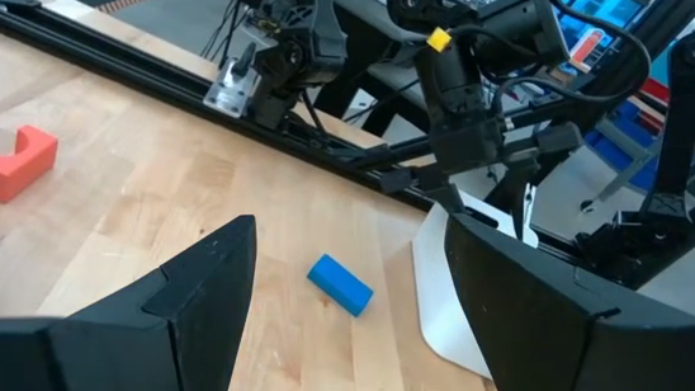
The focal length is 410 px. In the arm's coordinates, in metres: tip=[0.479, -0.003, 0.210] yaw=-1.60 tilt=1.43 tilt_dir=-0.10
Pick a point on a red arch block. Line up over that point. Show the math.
Red arch block: pixel (0, 175)
Going straight down, the gripper lands: below the picture
Gap right in the picture: about -0.179 m
Gap up in the picture: about 0.169 m
Picture right, in the arm's axes = (cos(yaw), sin(yaw)) = (cos(-1.60), sin(-1.60)) = (-0.029, -1.000)
Picture up, in the arm's axes = (-sin(yaw), cos(yaw)) = (1.000, -0.029)
Move = gap right * picture right + gap up * picture up = -0.179 * (-0.029, -1.000) + 0.169 * (1.000, -0.029) = (0.174, 0.174) m
New position = tip + move = (0.479, -0.003) + (0.174, 0.174) = (0.653, 0.171) m
Length of the move = sqrt(0.174^2 + 0.174^2) = 0.246 m
Already lined up (within 0.02 m)? 0.246 >= 0.02, so no
